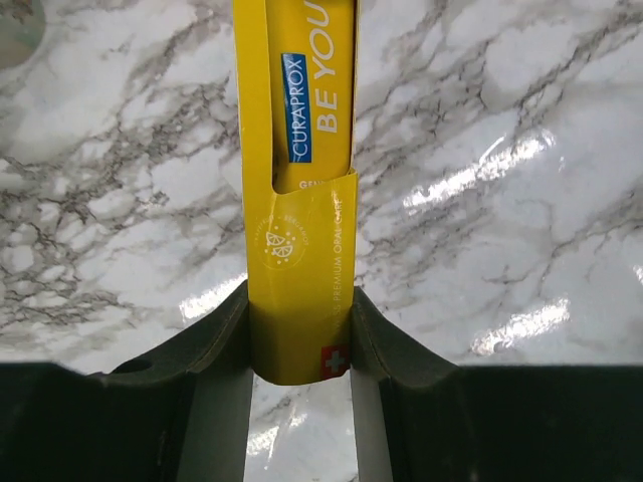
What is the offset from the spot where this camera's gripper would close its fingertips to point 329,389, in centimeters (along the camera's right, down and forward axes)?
(1.0, 8.6, 13.7)

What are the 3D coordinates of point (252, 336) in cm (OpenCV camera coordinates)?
(-1.8, 2.3, 10.1)

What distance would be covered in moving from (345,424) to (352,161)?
0.224 metres

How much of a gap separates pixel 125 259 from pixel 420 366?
11.62 inches

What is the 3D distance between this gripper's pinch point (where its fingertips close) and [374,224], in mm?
149

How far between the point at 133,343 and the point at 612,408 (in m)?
0.331

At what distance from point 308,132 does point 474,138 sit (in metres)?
0.206

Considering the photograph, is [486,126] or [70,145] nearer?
[486,126]

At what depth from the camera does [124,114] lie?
317mm

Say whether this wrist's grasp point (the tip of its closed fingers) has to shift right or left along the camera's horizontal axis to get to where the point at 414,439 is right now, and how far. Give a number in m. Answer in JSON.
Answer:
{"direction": "right", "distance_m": 0.018}

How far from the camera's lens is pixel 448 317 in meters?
0.278

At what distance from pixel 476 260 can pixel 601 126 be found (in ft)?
0.418

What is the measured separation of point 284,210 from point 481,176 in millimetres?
211

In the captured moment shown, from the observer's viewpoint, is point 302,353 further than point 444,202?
No

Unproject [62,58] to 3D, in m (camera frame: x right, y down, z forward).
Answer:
(-0.220, -0.157, 0.327)

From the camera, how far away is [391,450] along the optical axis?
0.061 meters

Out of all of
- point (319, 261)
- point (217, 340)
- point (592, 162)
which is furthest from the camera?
point (592, 162)

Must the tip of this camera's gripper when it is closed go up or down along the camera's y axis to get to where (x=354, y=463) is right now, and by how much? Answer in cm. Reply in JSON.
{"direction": "down", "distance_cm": 13.8}

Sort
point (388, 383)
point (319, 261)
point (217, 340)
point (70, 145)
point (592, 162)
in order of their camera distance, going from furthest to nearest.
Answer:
point (70, 145)
point (592, 162)
point (319, 261)
point (217, 340)
point (388, 383)

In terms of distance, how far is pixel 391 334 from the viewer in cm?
9.5

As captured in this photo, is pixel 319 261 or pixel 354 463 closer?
pixel 319 261

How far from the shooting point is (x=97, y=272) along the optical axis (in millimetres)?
313

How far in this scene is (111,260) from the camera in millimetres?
312

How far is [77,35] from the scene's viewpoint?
0.326m

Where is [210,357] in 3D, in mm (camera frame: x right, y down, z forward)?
(-23, 23, 81)

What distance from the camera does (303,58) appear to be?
0.369ft

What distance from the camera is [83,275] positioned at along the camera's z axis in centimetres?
31.5
